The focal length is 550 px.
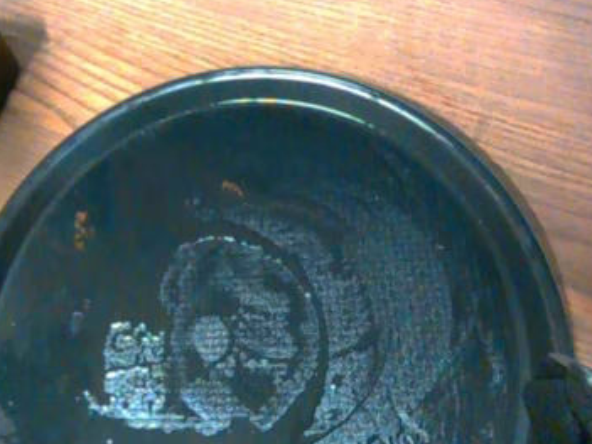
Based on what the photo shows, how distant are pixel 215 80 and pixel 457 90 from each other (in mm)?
161

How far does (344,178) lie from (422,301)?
0.290 feet

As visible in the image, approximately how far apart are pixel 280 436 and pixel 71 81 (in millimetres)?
298

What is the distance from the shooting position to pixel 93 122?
1.216 ft

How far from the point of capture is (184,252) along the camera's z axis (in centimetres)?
34.9

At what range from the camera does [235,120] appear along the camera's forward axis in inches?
14.61

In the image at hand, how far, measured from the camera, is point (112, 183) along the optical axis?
1.210ft

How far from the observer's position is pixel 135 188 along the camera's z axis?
1.202ft

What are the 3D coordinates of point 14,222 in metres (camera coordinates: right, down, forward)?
(-0.192, 0.000, 0.356)

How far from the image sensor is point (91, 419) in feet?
1.058

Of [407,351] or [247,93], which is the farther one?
[247,93]

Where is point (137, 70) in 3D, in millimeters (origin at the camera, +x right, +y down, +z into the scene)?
(-121, -115, 402)

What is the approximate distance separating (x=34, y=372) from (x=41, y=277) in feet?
0.201

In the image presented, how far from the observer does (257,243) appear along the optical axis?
345 mm

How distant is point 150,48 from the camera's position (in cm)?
40.7

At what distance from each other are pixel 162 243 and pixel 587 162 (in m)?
0.265

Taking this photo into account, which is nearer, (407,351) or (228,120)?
(407,351)

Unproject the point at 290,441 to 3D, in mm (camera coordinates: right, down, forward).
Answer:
(-4, 122, 307)

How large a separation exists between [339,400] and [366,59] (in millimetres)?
224

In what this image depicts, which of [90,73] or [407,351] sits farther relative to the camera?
[90,73]

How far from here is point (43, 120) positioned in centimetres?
39.8
